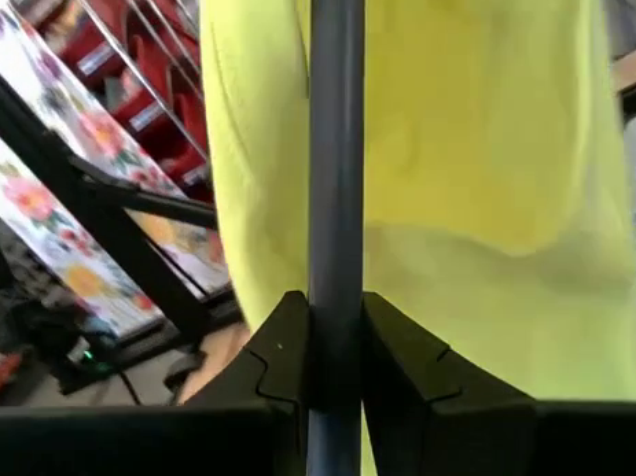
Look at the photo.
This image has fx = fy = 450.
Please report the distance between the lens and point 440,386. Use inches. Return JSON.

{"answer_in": 2.5}

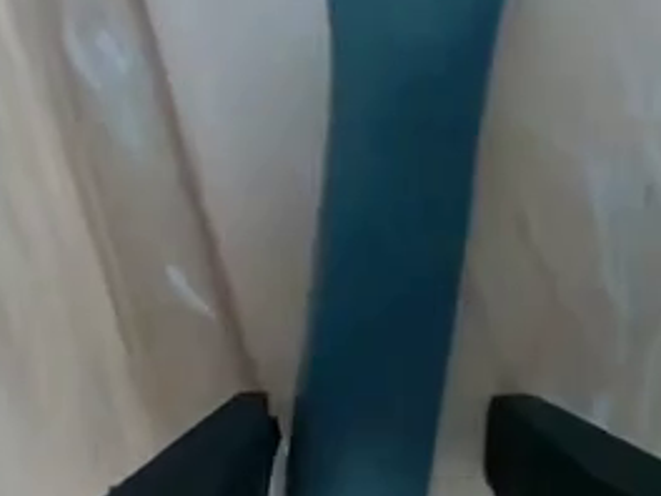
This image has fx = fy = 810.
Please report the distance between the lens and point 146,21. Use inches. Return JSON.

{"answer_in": 3.5}

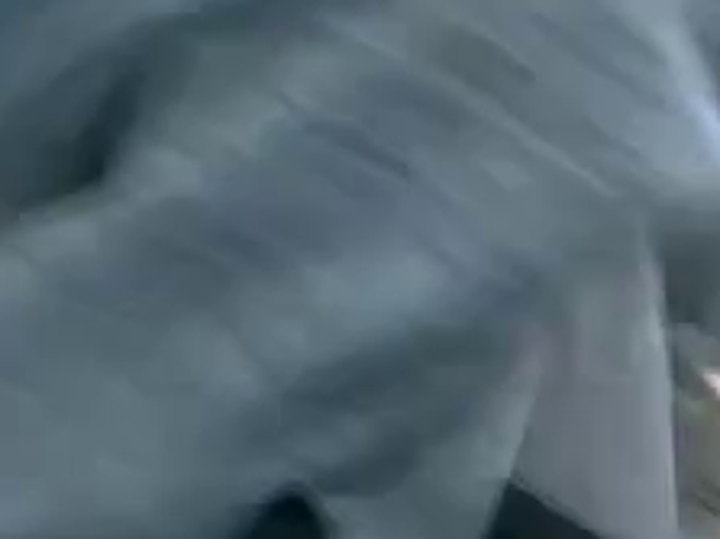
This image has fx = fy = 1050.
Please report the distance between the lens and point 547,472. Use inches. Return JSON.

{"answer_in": 4.0}

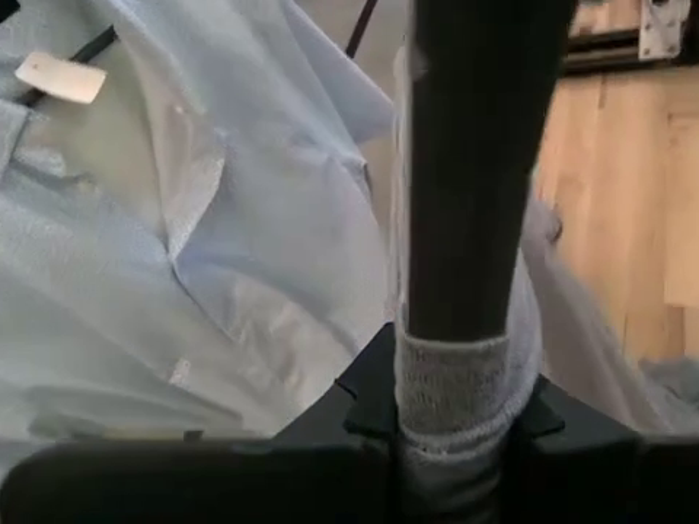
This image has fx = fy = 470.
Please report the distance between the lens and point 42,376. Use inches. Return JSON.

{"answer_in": 15.9}

